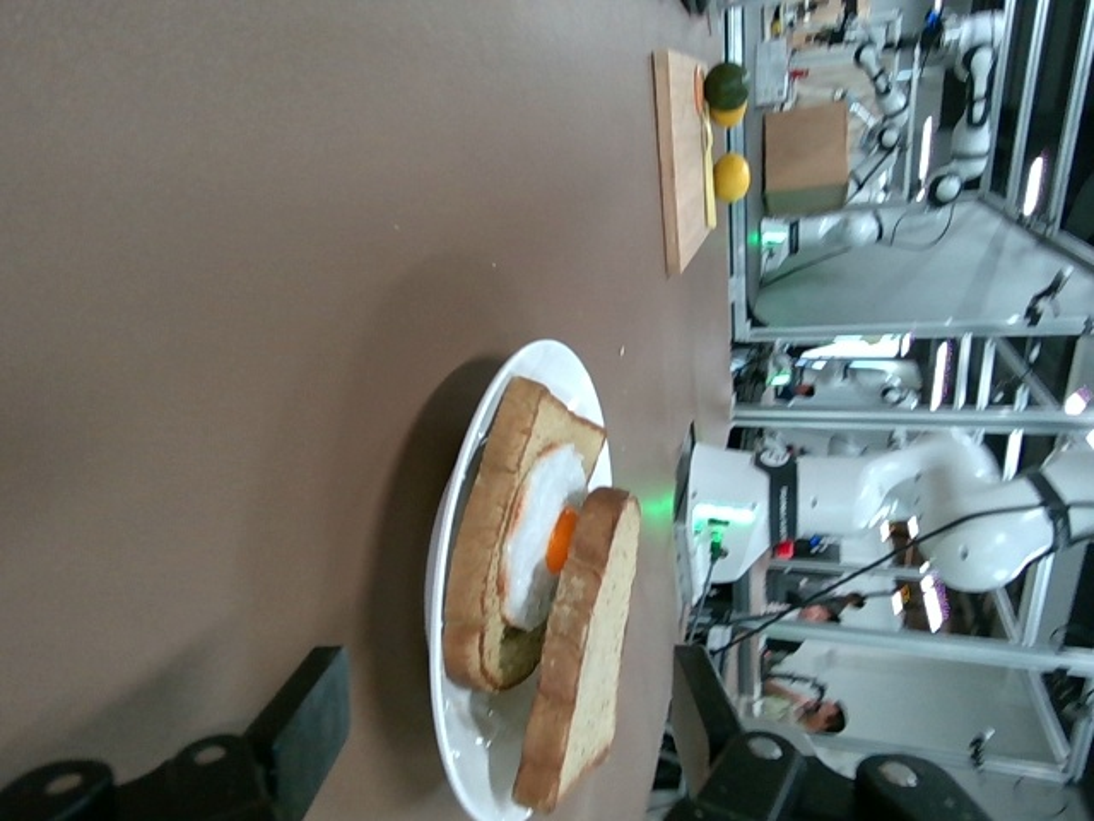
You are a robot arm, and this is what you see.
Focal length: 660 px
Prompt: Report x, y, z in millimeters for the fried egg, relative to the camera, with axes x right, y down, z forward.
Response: (0, 34, 307)

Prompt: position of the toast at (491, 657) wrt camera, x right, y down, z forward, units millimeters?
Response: (-27, 104, 288)

